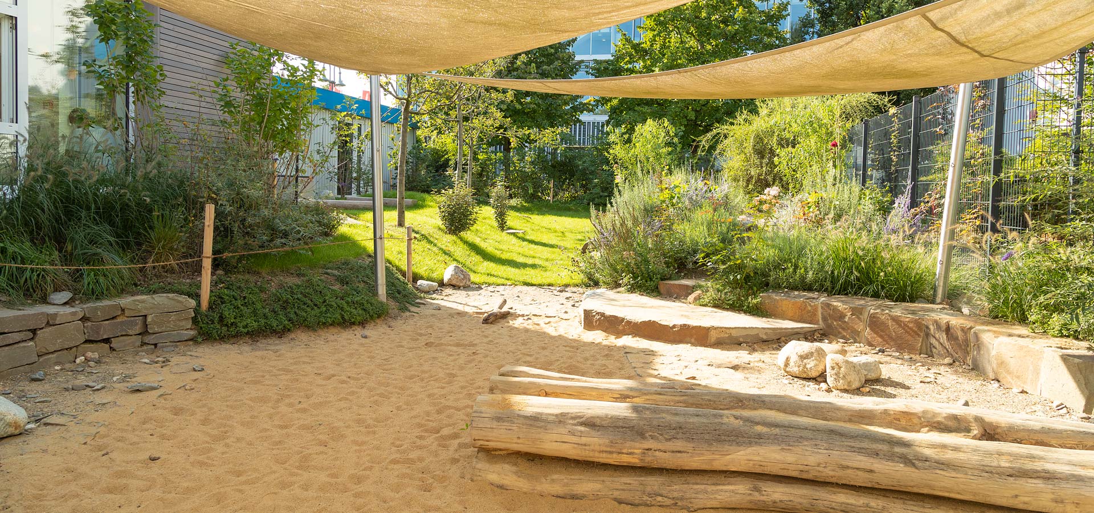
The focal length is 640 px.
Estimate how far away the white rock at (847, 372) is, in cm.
377.9
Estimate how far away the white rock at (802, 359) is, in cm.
403.1
